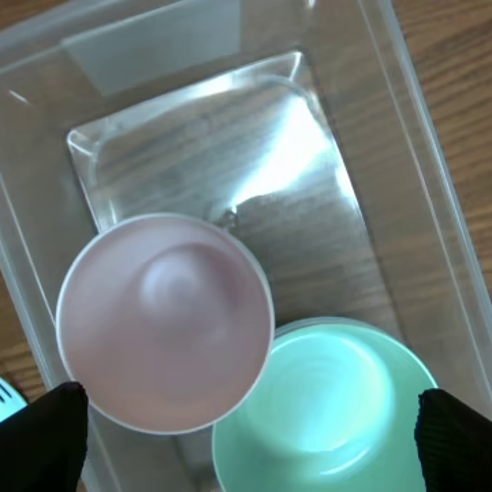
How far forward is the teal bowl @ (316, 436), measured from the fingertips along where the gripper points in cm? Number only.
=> 12.2
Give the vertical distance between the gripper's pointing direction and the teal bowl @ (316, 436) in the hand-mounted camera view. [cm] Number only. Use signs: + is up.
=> -15.1
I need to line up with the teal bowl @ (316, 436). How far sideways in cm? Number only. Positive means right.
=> +3.7
